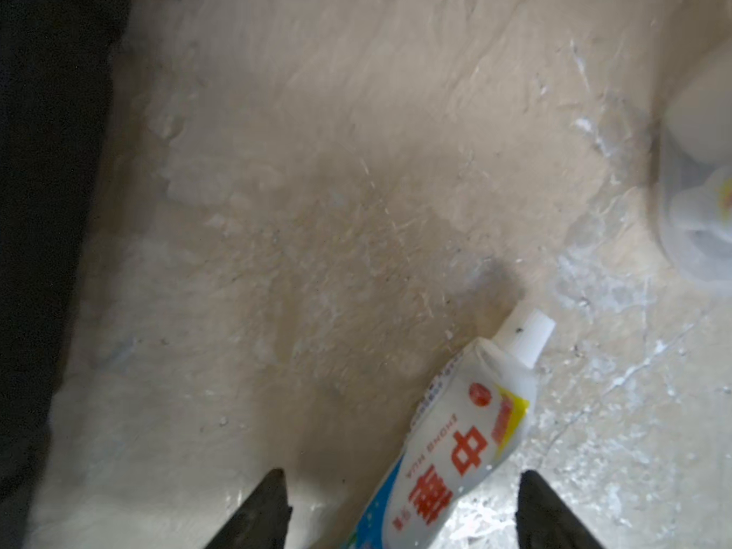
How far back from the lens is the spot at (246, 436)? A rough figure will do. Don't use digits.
one hundred five millimetres
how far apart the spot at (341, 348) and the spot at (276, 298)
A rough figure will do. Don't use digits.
twenty-two millimetres
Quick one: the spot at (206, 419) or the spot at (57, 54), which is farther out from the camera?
the spot at (206, 419)
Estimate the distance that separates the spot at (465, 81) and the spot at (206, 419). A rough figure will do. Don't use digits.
one hundred twelve millimetres
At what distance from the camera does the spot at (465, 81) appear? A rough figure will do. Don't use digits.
ninety-nine millimetres
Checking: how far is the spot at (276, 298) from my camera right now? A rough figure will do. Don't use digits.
one hundred three millimetres
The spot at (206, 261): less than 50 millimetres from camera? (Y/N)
N
